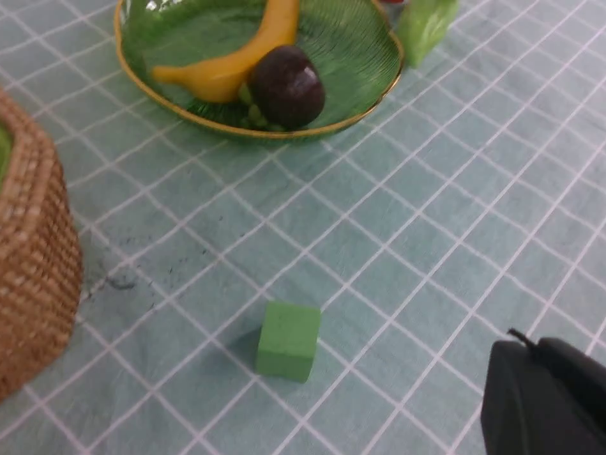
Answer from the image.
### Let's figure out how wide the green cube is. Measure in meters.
0.036 m

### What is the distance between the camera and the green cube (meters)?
0.350 m

